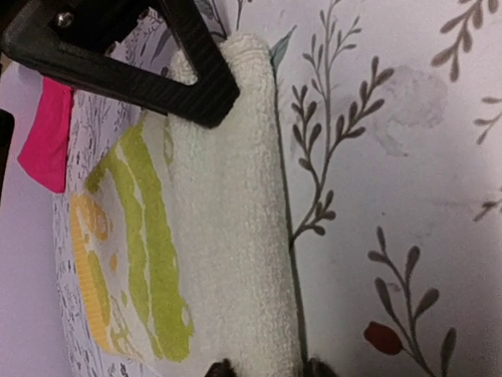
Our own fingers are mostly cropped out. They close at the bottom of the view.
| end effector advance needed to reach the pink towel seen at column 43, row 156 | 304mm |
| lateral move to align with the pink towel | left by 296mm |
